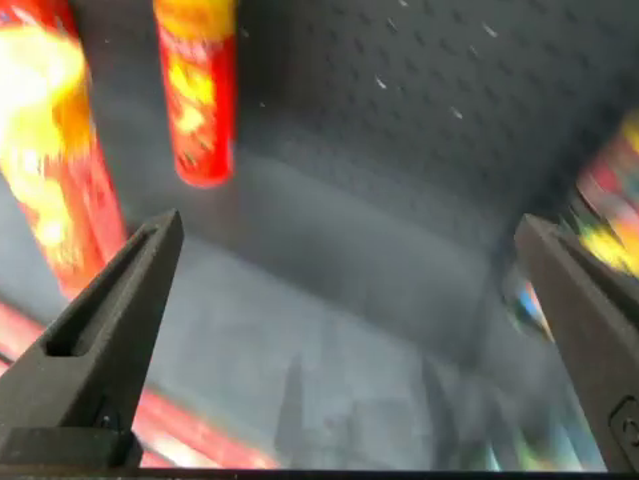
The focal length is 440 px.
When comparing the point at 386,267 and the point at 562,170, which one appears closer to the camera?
the point at 562,170

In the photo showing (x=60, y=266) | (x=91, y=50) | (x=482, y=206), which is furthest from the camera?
(x=91, y=50)

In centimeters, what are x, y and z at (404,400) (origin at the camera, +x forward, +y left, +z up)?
(37.7, -7.4, -14.0)

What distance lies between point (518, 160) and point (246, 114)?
30.9 centimetres

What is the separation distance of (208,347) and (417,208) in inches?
10.67

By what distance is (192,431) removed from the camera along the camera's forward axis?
343mm

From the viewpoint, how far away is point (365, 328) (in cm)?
41.7

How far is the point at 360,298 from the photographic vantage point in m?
0.438

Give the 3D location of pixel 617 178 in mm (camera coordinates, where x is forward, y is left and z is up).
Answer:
(333, -231, 48)

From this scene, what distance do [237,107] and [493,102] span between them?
0.947ft

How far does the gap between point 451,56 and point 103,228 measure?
0.326m

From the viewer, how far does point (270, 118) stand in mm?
513

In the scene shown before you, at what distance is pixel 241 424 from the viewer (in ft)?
1.135

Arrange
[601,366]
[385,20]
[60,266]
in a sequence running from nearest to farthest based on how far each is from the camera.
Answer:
[601,366] < [60,266] < [385,20]

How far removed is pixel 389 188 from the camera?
19.53 inches

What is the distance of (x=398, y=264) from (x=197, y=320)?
0.216 metres

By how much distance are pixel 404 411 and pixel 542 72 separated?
1.017 feet

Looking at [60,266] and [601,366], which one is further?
[60,266]

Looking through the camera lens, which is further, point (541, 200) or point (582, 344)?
point (541, 200)

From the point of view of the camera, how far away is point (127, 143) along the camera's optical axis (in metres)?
0.536

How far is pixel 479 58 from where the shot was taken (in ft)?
1.234

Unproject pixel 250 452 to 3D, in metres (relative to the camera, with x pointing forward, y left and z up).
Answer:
(0.334, 0.053, -0.164)

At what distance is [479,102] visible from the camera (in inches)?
15.75
